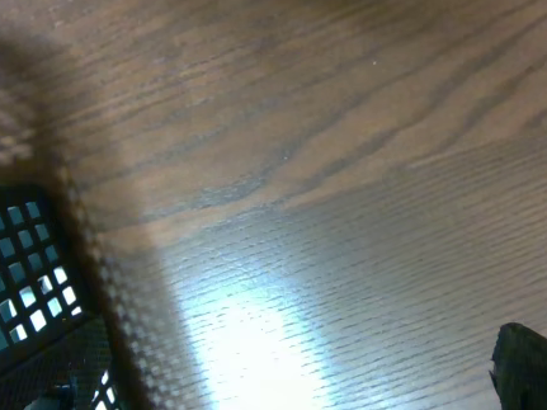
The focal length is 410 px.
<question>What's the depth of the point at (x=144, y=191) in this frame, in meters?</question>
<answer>approximately 0.240 m</answer>
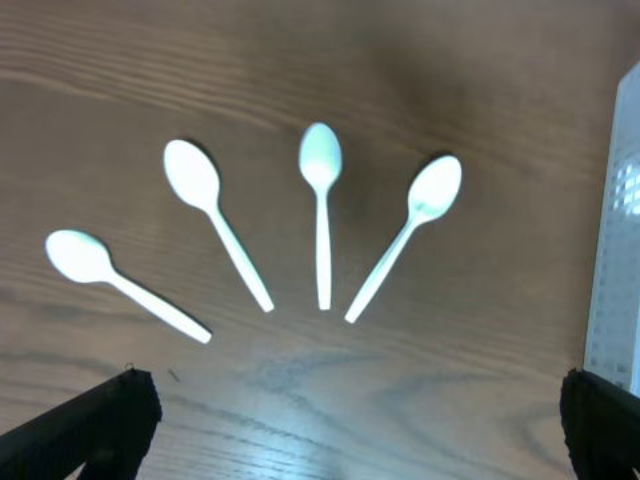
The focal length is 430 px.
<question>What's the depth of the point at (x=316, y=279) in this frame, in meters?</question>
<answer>approximately 0.376 m</answer>
